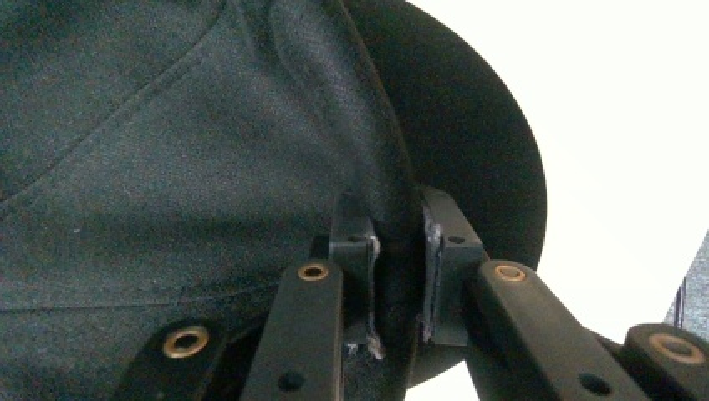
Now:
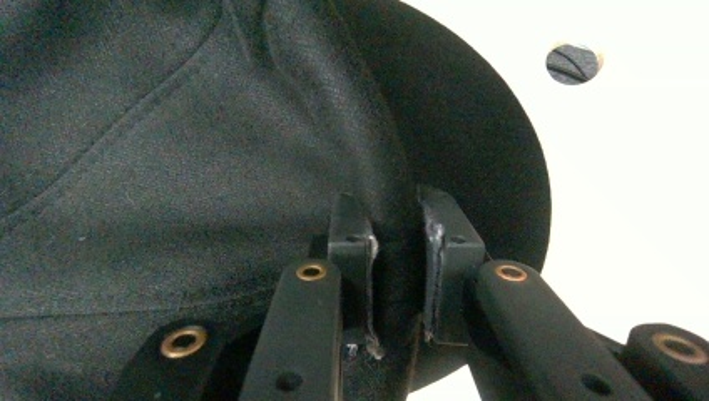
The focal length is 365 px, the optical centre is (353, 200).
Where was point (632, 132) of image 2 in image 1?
out of view
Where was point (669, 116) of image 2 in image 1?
out of view
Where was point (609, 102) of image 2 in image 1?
out of view
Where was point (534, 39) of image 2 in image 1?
out of view
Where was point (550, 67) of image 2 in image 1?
out of view
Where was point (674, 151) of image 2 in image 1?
out of view
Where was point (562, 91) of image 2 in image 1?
out of view
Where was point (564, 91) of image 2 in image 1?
out of view
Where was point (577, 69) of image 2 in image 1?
out of view
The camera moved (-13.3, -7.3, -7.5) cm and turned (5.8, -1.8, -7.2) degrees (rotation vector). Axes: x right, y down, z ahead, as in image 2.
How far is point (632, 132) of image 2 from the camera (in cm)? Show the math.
Match in image 1: out of view, so can't triangulate
Depth ≈ 32.7 cm
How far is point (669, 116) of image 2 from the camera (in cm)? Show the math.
Match in image 1: out of view, so can't triangulate
Depth ≈ 32.1 cm
